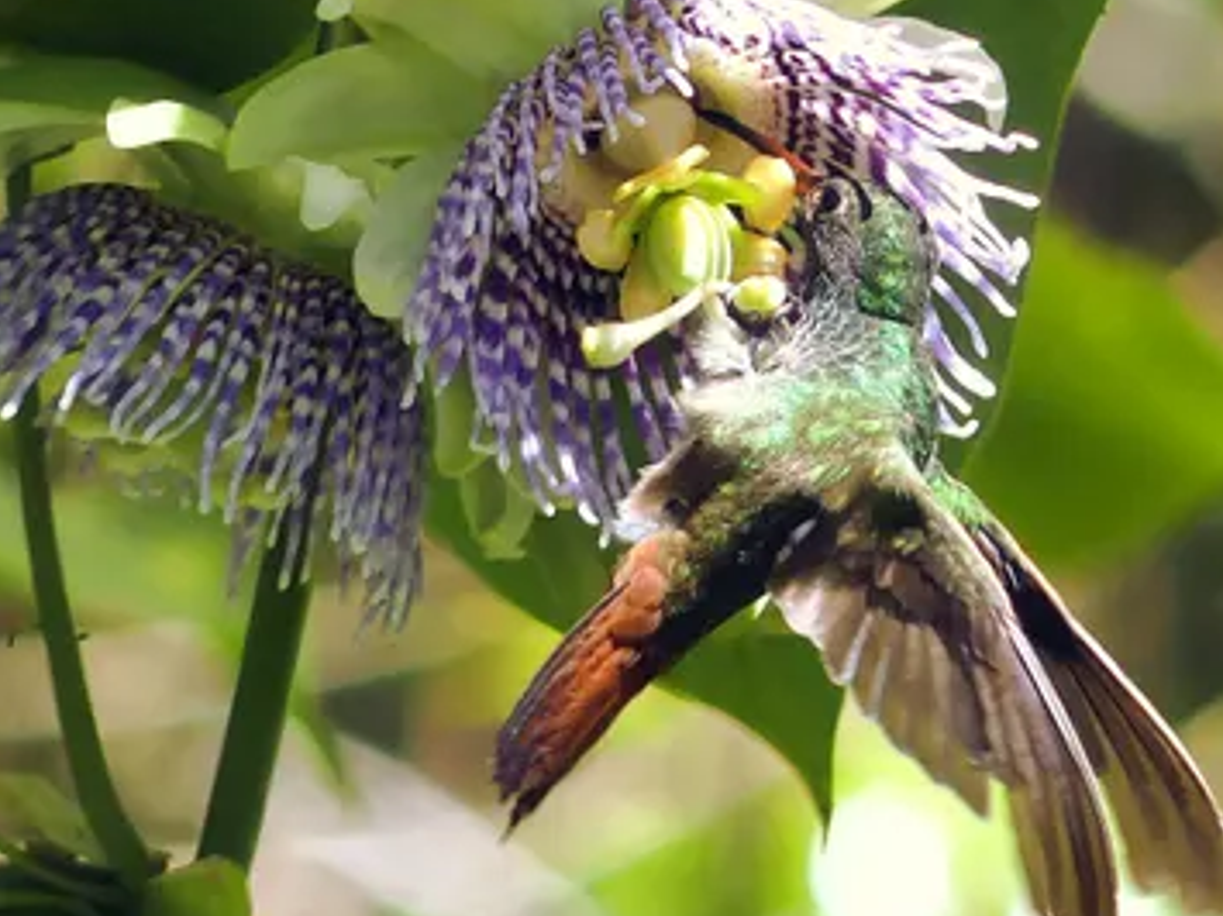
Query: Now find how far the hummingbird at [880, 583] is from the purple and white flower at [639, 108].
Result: 63 mm.
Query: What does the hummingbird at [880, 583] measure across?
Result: 62 mm.
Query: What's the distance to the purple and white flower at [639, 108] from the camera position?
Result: 519 mm.
